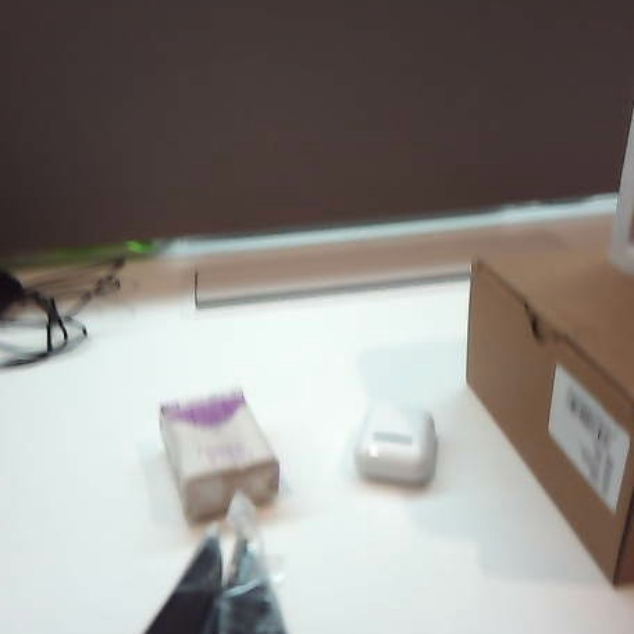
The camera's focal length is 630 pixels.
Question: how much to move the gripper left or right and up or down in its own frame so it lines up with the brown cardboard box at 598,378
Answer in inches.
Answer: right: 5.7, down: 3.4

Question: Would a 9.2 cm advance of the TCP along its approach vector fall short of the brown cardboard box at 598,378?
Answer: yep

